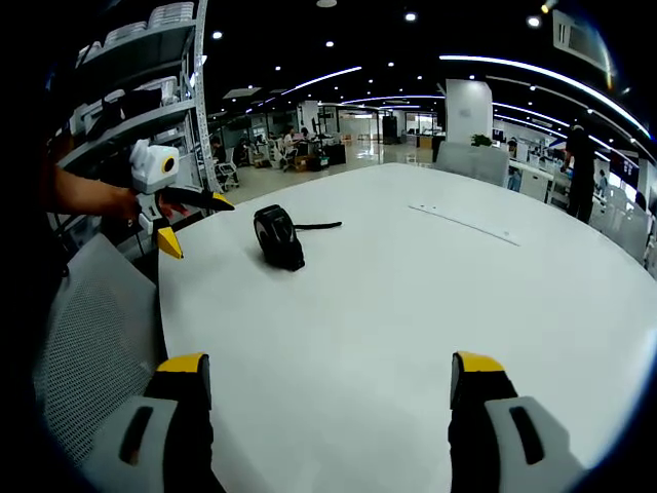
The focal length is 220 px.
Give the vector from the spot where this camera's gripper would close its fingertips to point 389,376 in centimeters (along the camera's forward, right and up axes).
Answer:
(4.8, 4.9, -5.1)

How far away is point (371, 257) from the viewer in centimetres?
34.1

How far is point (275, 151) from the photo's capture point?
4971 mm

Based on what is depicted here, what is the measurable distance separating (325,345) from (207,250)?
0.336 metres

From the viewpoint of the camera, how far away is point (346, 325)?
0.232 meters

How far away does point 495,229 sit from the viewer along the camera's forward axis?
0.396 meters

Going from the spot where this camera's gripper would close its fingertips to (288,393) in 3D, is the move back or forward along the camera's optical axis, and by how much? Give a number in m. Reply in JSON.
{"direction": "forward", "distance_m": 0.039}

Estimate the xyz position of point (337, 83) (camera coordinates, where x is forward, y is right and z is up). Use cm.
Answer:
(469.9, 13.5, 475.3)

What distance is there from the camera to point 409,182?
28.70 inches

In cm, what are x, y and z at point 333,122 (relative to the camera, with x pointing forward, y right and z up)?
(536.6, 2.1, 372.4)

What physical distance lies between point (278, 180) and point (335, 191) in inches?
153.84

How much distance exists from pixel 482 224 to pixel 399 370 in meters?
0.420

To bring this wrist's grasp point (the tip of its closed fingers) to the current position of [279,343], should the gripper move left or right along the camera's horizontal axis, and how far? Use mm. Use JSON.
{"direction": "left", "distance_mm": 60}

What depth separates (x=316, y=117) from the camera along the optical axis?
5.336 metres

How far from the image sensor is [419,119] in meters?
4.975

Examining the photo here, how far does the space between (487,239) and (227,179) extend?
15.699ft

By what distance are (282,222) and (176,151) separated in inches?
8.33

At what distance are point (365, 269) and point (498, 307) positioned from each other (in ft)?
0.658

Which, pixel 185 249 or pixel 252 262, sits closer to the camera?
pixel 252 262

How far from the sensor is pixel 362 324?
0.230 meters

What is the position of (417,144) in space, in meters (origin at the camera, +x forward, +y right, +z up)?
(5.210, 2.381, 3.077)

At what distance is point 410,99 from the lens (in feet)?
15.806

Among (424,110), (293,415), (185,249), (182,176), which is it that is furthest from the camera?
(424,110)

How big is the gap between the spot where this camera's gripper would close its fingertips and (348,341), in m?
0.093

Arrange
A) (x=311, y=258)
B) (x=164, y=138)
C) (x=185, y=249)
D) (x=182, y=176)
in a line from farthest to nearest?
1. (x=164, y=138)
2. (x=182, y=176)
3. (x=185, y=249)
4. (x=311, y=258)

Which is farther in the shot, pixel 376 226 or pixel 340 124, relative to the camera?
pixel 340 124

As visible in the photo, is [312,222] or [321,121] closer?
[312,222]
